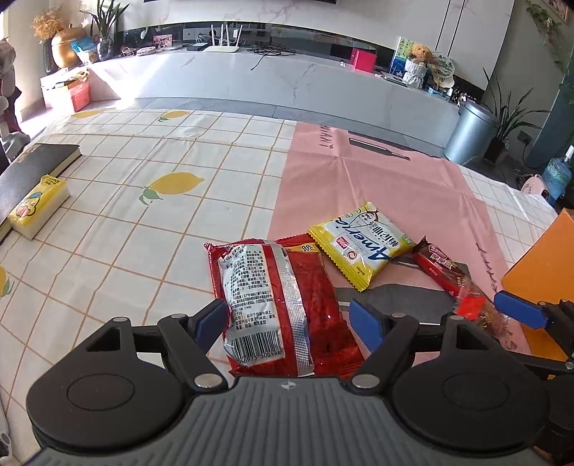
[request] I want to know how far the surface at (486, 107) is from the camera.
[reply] ~1.31 m
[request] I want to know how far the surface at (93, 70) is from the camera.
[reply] ~1.19 m
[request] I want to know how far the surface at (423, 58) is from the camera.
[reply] ~1.19 m
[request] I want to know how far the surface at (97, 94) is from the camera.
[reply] ~1.33 m
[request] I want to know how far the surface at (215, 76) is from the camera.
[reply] ~1.29 m
